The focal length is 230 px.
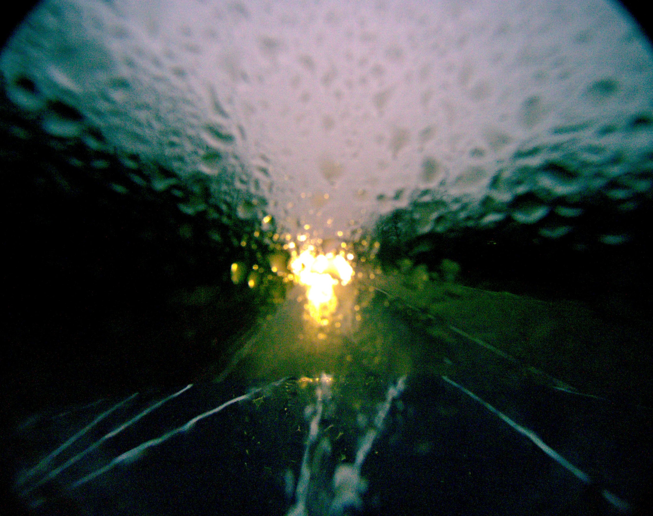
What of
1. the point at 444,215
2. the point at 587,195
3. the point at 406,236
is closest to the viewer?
the point at 587,195

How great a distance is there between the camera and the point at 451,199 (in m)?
38.9

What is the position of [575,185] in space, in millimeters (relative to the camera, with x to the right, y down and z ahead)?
(19326, -5831, 17889)

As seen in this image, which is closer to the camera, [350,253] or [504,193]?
[504,193]

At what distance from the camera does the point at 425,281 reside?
14158mm

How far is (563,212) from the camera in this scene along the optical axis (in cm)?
1152

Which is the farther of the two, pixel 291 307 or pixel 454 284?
pixel 454 284

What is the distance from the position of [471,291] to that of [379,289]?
13.0 feet

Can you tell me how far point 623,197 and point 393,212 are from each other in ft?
133

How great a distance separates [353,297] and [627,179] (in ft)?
38.7

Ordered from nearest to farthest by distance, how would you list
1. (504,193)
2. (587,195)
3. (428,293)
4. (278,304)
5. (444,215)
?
(278,304), (428,293), (587,195), (504,193), (444,215)

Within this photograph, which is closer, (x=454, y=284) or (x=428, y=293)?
(x=428, y=293)

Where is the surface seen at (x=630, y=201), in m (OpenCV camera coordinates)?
(12.01, -2.36, 9.10)

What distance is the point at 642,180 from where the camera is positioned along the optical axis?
9.19 m

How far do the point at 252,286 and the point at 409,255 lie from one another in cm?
2174

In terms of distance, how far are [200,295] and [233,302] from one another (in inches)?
136

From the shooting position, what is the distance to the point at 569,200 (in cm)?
1182

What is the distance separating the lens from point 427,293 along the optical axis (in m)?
9.92

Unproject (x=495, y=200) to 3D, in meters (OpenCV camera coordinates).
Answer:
(19.97, -7.07, 27.26)

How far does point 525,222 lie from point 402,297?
40.3 feet

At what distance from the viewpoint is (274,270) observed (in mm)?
31700

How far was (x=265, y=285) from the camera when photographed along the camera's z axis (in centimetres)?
1627

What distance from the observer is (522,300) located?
25.7 ft
